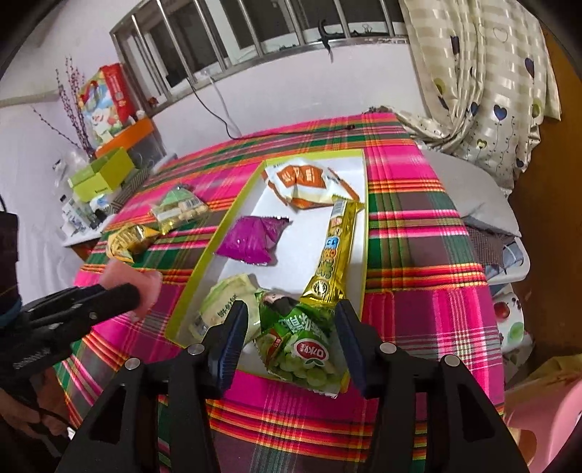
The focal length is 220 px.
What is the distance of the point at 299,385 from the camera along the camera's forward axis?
0.110 meters

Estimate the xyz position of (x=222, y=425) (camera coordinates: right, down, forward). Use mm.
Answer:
(-53, 139, 128)

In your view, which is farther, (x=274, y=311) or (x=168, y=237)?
(x=168, y=237)

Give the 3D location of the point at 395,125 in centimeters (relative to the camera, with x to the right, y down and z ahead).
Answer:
(22.7, -26.5, 39.3)

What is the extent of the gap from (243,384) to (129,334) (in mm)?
178

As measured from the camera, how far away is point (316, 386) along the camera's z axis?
0.346ft

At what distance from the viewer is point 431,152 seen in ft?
1.779

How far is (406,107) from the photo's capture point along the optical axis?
54.0 cm

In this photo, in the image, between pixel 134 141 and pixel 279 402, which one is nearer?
pixel 279 402

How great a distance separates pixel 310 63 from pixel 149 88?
71.8cm

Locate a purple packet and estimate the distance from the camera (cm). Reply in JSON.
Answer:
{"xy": [255, 237], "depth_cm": 21.2}

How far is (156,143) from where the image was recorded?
767 millimetres

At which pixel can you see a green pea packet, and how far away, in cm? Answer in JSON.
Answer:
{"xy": [302, 353], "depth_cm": 11.5}

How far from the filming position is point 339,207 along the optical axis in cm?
21.4

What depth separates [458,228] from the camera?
18.4 centimetres

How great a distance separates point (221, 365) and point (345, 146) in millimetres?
388

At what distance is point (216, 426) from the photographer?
0.128m

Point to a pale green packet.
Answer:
(226,302)

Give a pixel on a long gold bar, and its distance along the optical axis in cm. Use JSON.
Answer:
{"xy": [333, 251], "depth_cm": 17.9}

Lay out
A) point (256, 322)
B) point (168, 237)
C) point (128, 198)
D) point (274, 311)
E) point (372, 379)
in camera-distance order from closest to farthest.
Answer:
point (372, 379)
point (274, 311)
point (256, 322)
point (168, 237)
point (128, 198)

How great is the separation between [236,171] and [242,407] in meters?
0.396
